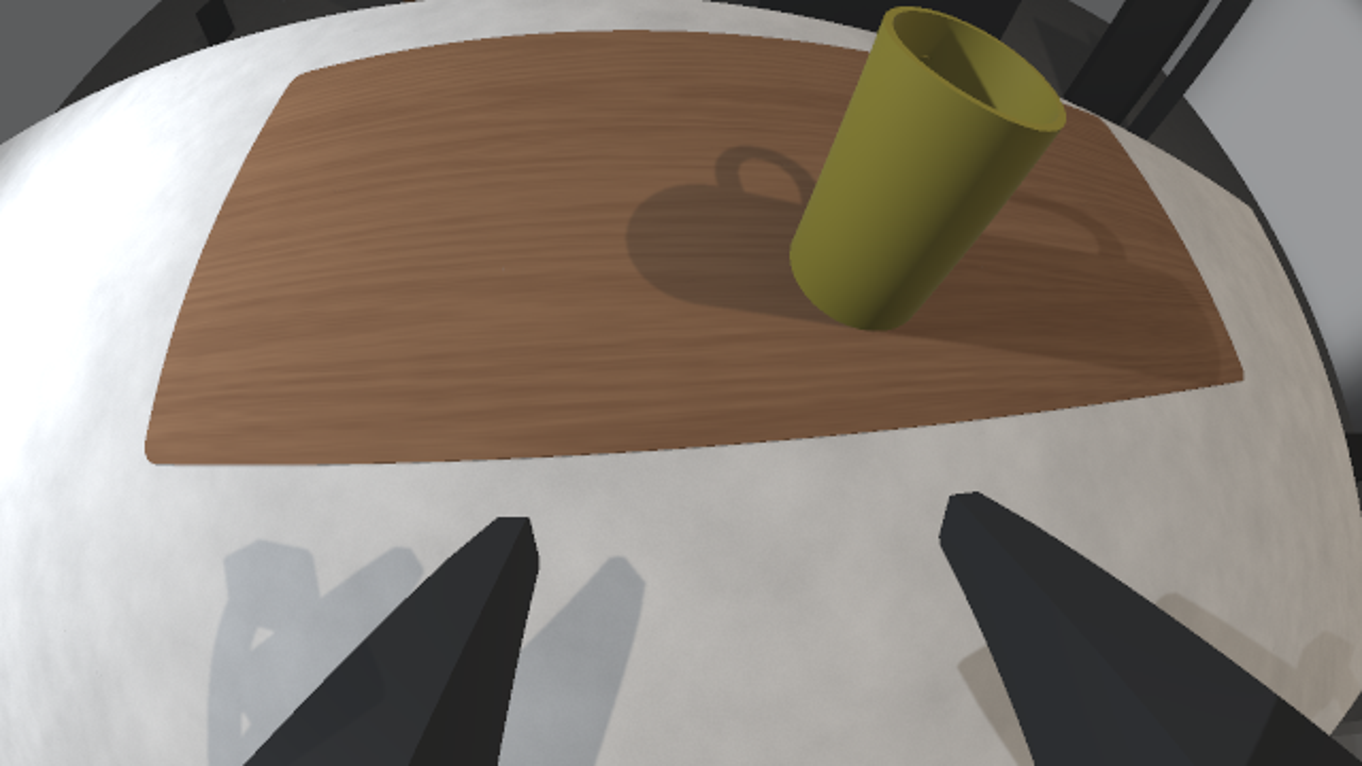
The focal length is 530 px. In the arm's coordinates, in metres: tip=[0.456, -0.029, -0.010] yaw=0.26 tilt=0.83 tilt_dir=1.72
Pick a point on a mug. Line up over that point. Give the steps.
Mug: pixel (918, 167)
Going straight down, the gripper lands at: (688, 573)
Error right in the picture ≈ 0.063 m
Error up in the picture ≈ 0.101 m
Picture right, in the arm's axes = (cos(yaw), sin(yaw)) = (cos(0.26), sin(0.26)) = (0.966, 0.257)
Picture up, in the arm's axes = (-sin(yaw), cos(yaw)) = (-0.257, 0.966)
Move = error right × picture right + error up × picture up = 0.063 × (0.966, 0.257) + 0.101 × (-0.257, 0.966) = (0.035, 0.114) m
Target = tip + move = (0.456, -0.029) + (0.035, 0.114) = (0.491, 0.085) m
Length of the move = √(0.035² + 0.114²) = 0.119 m
Lined up already (within 0.02 m)? 0.119 ≥ 0.02, so no
